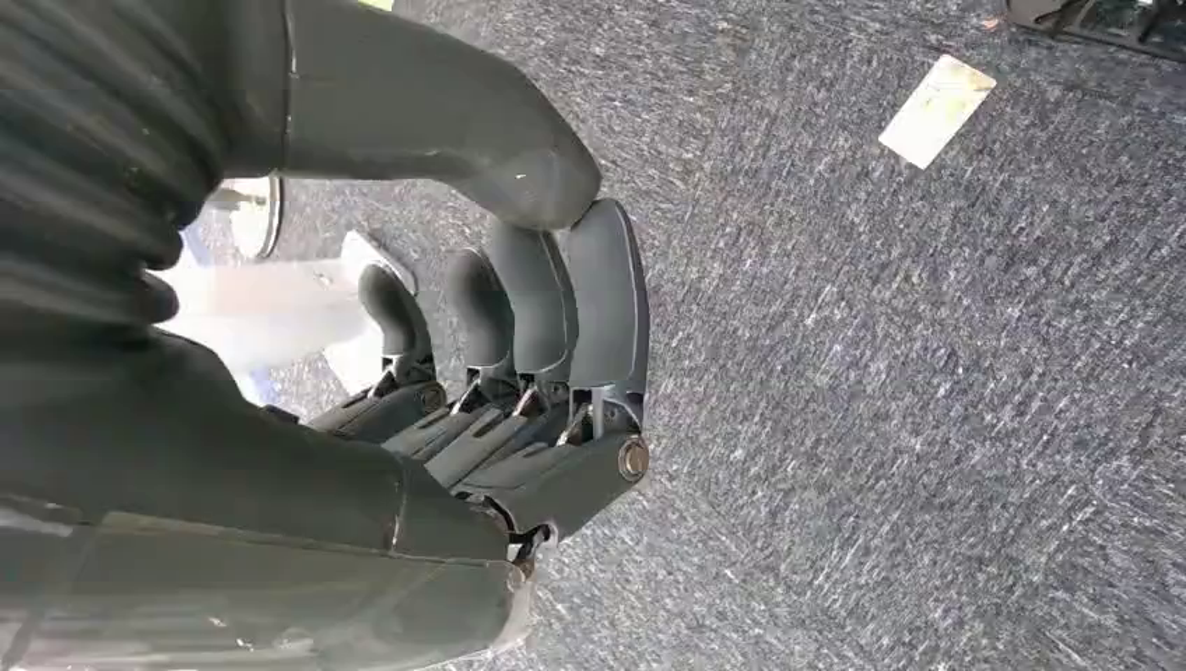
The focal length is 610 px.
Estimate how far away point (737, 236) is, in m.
0.681
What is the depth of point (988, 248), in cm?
52.4
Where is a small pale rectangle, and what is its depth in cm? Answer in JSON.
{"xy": [937, 108], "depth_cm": 54.7}
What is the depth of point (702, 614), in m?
0.723
